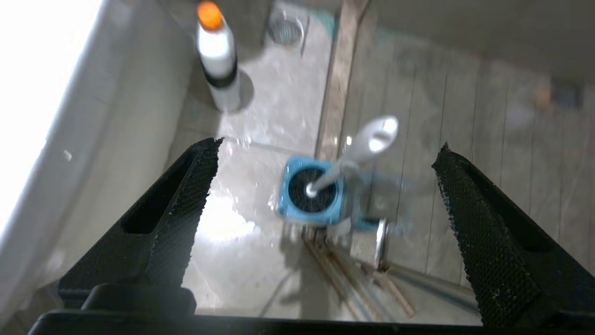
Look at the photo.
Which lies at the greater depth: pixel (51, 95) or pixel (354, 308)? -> Pixel (354, 308).
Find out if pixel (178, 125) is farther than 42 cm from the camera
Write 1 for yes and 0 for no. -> 1
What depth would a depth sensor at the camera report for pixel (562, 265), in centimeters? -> Approximately 7.2 cm.
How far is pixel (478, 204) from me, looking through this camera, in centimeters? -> Approximately 9.3 cm.
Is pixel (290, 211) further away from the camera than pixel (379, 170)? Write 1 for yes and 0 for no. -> 0
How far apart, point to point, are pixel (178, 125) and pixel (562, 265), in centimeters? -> Approximately 66.7 cm.
